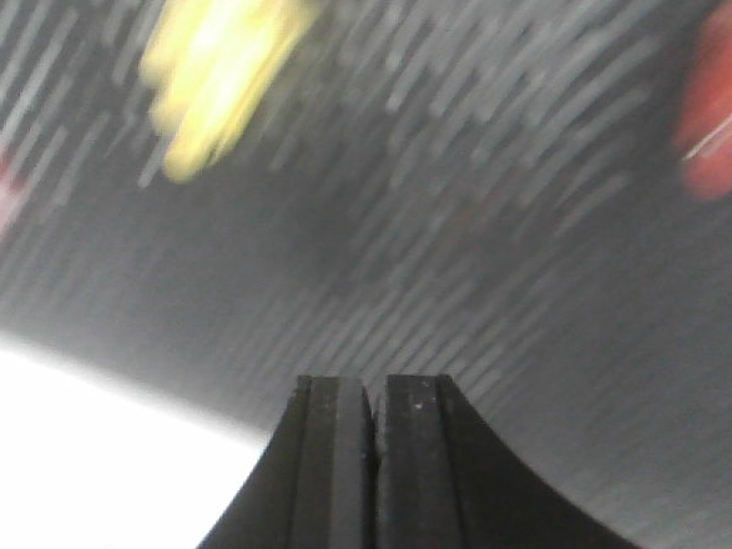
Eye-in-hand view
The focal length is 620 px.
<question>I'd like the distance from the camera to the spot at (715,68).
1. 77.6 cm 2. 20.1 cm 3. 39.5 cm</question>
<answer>2</answer>
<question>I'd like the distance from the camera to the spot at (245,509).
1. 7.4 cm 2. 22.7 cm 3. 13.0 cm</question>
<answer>1</answer>
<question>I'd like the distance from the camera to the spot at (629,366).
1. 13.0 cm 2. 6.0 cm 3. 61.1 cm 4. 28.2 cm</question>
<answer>4</answer>
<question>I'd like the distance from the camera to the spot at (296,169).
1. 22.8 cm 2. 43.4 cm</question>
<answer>1</answer>
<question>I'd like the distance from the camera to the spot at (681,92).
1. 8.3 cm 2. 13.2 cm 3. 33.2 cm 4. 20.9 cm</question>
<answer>4</answer>
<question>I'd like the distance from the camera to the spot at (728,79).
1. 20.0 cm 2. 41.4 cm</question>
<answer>1</answer>
